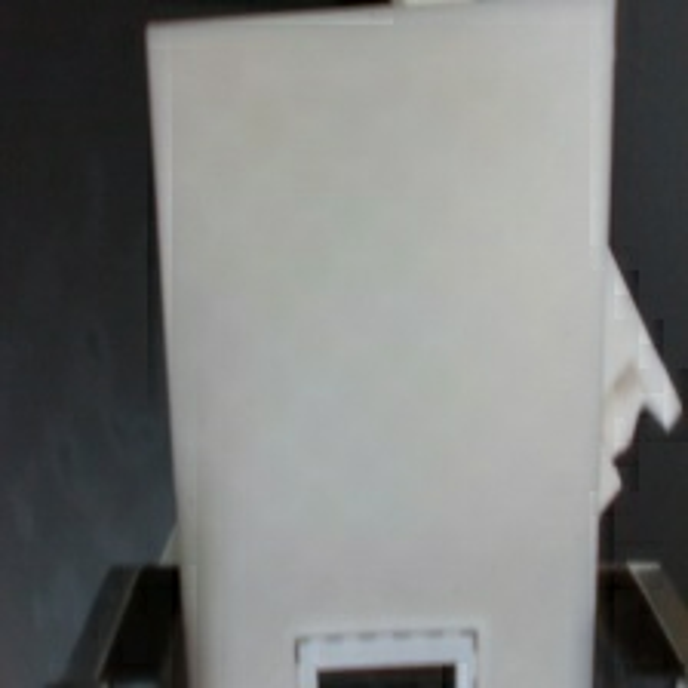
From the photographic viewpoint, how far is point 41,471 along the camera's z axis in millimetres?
247

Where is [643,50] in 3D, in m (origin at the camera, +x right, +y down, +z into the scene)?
(0.129, -0.071, 0.212)

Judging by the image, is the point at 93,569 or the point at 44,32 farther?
the point at 93,569

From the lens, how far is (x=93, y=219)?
0.23m

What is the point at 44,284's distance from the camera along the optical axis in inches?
9.22

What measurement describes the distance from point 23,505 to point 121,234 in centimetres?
10.0

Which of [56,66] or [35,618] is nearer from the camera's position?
[56,66]

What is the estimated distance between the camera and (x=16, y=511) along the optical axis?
9.89 inches

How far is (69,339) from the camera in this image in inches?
9.34

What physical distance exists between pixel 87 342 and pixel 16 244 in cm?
4.1

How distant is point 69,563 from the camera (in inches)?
10.00

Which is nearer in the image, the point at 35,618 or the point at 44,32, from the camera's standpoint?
the point at 44,32

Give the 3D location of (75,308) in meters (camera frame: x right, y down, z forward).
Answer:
(-0.132, -0.008, 0.235)

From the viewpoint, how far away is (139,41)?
0.22 m

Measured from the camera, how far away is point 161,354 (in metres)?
0.24

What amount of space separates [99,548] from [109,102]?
127 millimetres

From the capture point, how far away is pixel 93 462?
246 mm

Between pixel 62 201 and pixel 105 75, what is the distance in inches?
1.58

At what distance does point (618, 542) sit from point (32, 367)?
0.30 m

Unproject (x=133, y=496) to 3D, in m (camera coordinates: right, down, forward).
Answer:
(-0.110, 0.045, 0.248)

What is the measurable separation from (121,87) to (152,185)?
0.03 metres
